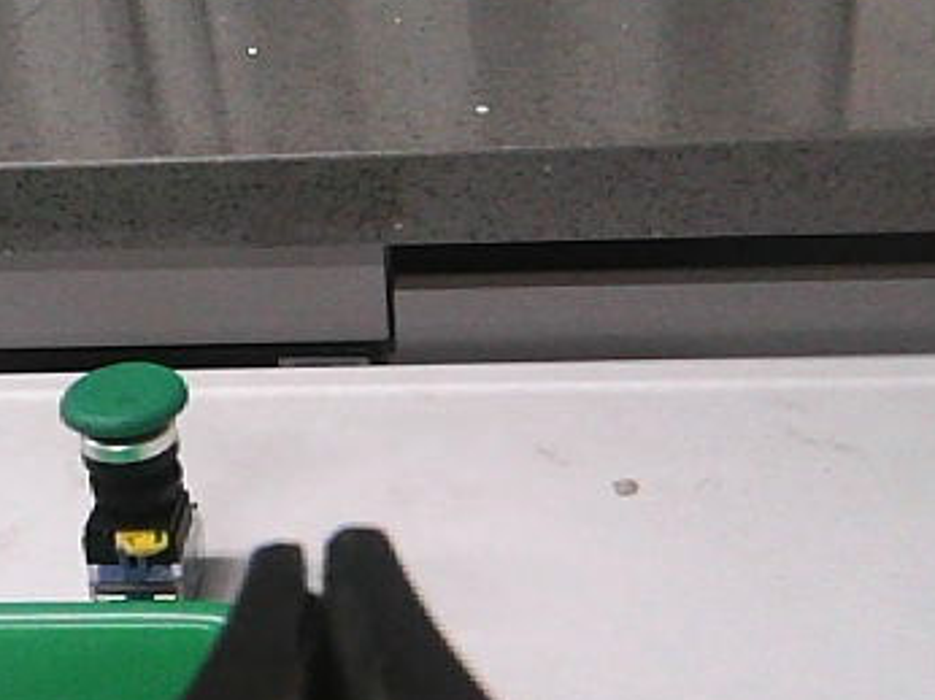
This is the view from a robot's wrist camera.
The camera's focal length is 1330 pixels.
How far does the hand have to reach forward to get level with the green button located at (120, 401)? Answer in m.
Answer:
Roughly 0.259 m.
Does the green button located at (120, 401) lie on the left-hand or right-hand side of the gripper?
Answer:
Left.
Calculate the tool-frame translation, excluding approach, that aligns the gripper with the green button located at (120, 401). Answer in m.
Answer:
0.061 m left, then 0.104 m down.
